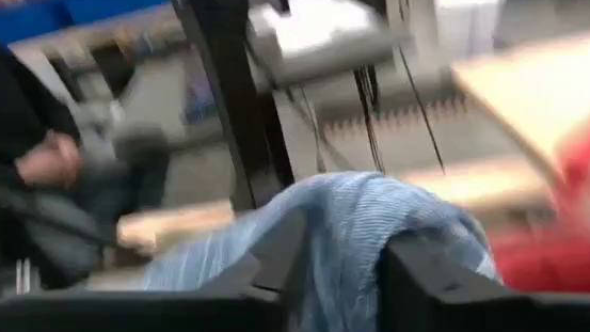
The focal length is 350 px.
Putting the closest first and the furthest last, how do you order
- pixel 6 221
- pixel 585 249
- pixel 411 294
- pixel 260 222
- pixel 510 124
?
pixel 411 294
pixel 260 222
pixel 585 249
pixel 6 221
pixel 510 124

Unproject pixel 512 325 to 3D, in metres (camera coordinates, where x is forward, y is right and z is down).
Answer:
(0.040, 0.026, 0.019)

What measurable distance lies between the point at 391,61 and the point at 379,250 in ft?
2.56

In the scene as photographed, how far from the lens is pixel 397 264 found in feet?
0.24

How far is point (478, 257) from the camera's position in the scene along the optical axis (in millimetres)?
90

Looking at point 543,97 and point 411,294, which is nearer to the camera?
point 411,294

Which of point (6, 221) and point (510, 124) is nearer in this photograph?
point (6, 221)

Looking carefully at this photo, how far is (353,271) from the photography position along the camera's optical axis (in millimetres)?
88

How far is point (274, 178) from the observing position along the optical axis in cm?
40.7

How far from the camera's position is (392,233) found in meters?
0.08

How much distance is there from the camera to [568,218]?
23.5 cm

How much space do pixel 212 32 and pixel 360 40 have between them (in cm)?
63.1

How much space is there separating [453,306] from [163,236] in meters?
0.65

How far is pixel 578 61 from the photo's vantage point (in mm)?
783

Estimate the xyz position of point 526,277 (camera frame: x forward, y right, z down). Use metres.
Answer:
(0.221, 0.151, 0.072)

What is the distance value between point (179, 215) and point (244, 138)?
0.39 m

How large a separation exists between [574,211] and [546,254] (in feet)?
0.13

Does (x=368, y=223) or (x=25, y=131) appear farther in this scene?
(x=25, y=131)

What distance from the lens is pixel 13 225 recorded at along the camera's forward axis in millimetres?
466

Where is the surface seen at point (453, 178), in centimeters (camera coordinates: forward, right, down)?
(60.8, 28.3, 2.3)

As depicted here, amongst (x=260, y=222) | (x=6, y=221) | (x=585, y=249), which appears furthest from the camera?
(x=6, y=221)

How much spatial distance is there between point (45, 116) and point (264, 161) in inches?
34.02

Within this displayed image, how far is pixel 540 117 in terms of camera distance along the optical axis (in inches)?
25.60
